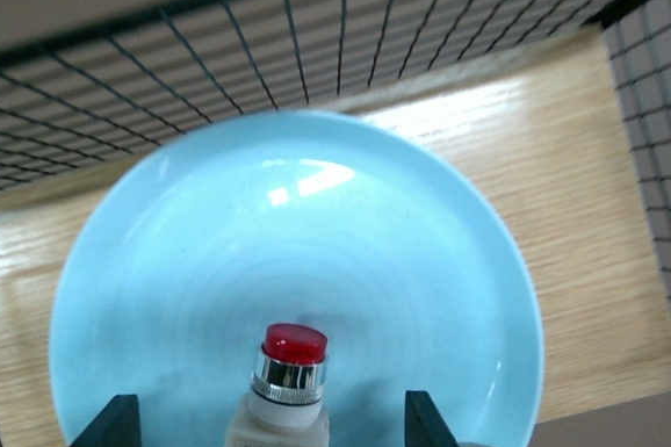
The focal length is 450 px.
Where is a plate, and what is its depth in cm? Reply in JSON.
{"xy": [392, 251], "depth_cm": 18.7}
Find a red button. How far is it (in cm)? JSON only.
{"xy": [294, 345], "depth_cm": 16.5}
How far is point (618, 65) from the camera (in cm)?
19.3
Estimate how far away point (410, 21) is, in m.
0.135
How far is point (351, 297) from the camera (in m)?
0.189
